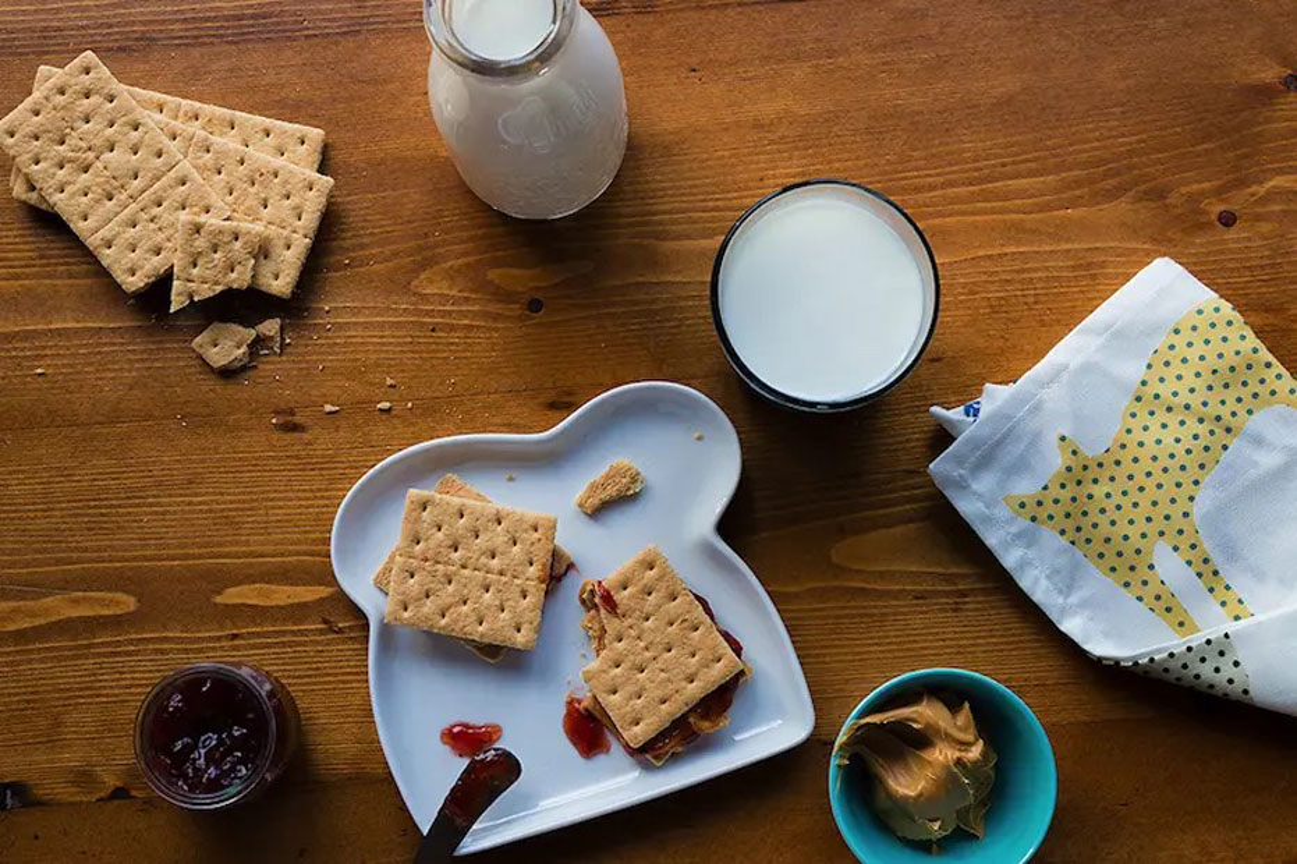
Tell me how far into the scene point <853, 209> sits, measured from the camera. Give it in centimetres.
71.2
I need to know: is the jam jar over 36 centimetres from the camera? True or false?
true
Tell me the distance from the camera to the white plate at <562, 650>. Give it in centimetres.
75.1
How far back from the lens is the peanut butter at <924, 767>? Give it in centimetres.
70.2
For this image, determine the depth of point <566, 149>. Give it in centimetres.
69.7
